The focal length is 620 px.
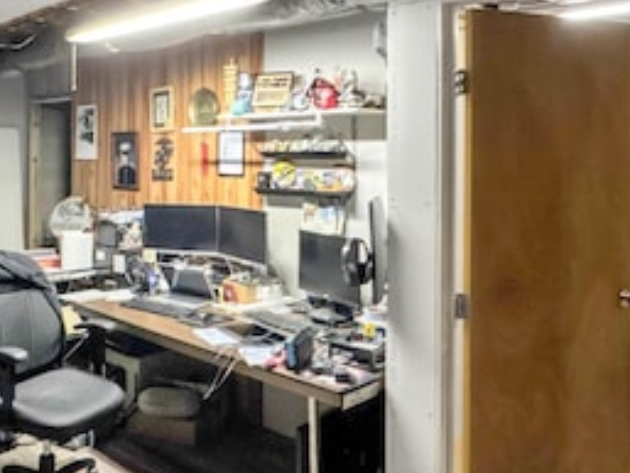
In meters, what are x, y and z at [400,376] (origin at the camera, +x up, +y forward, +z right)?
(-0.48, 2.46, 0.27)

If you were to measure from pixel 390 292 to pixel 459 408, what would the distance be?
0.49 m

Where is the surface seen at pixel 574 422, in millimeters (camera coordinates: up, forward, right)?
(-668, 2733, 924)

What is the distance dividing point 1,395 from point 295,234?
6.10 feet

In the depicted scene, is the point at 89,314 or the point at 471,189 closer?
the point at 471,189

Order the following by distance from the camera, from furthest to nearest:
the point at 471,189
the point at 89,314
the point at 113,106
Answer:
1. the point at 113,106
2. the point at 89,314
3. the point at 471,189

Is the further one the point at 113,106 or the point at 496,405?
the point at 113,106

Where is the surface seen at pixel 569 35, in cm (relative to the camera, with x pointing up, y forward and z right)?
(79, 254, 93)

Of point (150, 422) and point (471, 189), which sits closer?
point (471, 189)

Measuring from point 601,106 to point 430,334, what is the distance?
1.15 metres

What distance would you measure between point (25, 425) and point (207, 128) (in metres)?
2.07

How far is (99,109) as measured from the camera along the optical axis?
4.68 meters

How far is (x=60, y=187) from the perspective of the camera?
572 centimetres

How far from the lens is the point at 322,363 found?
8.64 feet

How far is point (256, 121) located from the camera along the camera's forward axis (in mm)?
3573

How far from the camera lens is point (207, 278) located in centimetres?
357

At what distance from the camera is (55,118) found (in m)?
5.61

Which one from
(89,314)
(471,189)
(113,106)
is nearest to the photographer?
(471,189)

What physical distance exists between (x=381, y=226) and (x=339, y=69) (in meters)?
0.94

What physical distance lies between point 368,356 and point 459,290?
0.53 m

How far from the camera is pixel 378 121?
3346 mm

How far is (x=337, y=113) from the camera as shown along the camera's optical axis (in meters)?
3.29

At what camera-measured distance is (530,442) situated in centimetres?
262
